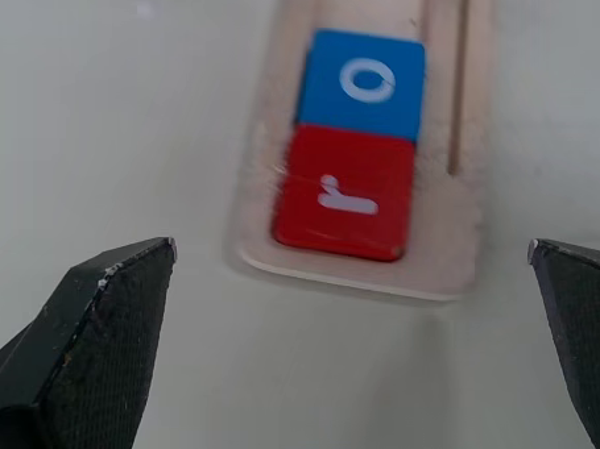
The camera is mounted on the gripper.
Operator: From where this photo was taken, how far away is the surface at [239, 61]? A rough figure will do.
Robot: In this image, the depth of the surface at [239, 61] is roughly 6 in.
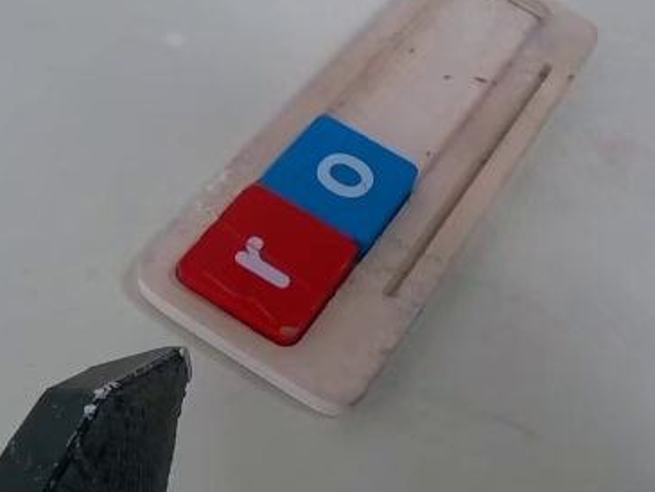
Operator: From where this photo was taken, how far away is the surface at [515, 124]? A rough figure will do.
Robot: In this image, the depth of the surface at [515, 124] is roughly 8 in.
